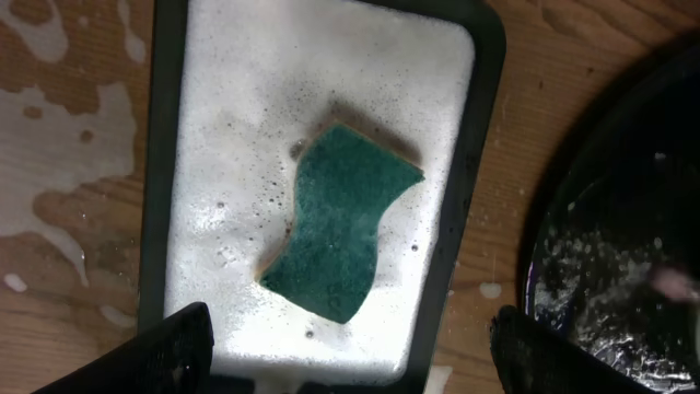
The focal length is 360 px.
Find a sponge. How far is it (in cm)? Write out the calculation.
Location: (341, 219)
Edges: (296, 304), (374, 143)
Size in the image = √((374 - 296)² + (304 - 143)²) = 179 px
Real size ≈ 11.4 cm
Distance = focal length × real size / size in the image = 360 × 11.4 / 179 = 22.9 cm
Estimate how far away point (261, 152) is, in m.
0.225
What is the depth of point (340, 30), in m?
0.213
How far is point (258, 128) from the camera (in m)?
0.221
